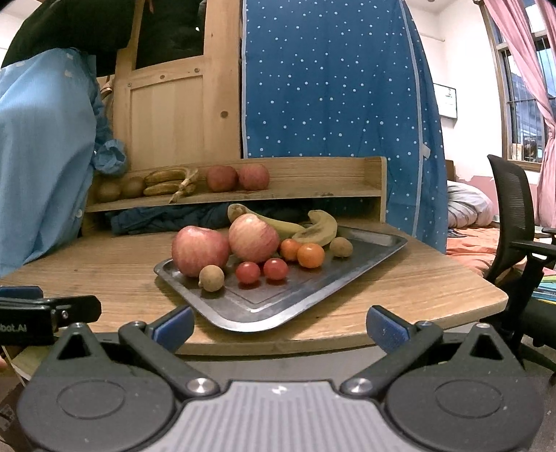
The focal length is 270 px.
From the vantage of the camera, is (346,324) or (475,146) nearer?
(346,324)

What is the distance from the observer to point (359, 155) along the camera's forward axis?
61.2 centimetres

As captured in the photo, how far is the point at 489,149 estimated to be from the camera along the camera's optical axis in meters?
2.128

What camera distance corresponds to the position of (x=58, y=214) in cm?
40.3

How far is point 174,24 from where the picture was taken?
53.4cm

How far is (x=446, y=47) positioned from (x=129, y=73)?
12.442ft

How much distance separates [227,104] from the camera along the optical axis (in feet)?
1.892

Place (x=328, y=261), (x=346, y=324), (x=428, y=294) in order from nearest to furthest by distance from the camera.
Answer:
(x=346, y=324) < (x=428, y=294) < (x=328, y=261)

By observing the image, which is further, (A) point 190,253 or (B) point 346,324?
(A) point 190,253

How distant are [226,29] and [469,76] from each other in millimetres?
3161

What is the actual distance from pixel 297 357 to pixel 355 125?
0.556m

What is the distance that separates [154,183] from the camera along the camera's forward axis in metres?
0.570

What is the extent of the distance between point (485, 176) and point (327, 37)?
2.738 metres

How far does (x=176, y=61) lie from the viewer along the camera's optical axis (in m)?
0.545

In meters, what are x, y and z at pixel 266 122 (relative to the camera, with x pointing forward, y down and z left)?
(0.595, -0.240, 0.027)

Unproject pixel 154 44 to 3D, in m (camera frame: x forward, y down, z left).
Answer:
(0.540, -0.491, 0.327)

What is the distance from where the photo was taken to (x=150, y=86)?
56.3 cm

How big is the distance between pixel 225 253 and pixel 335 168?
40.2 centimetres

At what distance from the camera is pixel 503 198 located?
65.0cm

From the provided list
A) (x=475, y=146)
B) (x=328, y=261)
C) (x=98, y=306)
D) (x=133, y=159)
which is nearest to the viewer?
(x=98, y=306)

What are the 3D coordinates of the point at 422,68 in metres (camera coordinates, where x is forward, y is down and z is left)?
(0.508, -0.394, -0.353)

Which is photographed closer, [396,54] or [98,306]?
[98,306]

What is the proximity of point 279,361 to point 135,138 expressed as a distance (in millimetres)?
643
